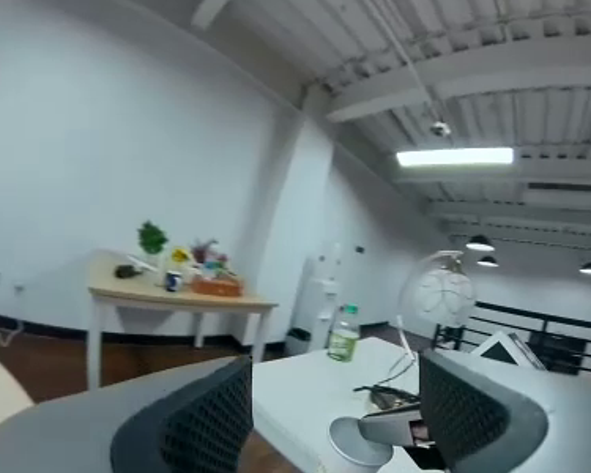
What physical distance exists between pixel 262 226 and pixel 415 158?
1852mm

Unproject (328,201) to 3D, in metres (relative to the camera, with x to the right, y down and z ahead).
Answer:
(0.450, -0.495, 3.235)

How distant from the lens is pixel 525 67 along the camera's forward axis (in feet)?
3.20

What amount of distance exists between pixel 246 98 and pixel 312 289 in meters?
2.18

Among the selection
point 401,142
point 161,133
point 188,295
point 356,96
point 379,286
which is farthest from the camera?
point 379,286

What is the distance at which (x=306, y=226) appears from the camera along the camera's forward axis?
2632 mm

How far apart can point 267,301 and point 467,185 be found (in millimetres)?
4371

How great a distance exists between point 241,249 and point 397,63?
7.999ft

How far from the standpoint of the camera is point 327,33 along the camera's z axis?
5.806ft

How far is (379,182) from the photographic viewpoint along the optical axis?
4.01 metres

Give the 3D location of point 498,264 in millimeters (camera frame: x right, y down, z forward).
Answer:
(4784, 682, 4364)

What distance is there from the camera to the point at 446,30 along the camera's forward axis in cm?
127.4

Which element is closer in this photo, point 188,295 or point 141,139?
point 188,295

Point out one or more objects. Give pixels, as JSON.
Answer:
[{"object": "cup", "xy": [350, 462]}]

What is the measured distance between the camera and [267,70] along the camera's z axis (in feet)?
7.13

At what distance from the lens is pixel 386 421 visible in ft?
0.61

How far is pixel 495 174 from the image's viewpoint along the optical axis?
2610mm

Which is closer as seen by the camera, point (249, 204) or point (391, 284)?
point (249, 204)
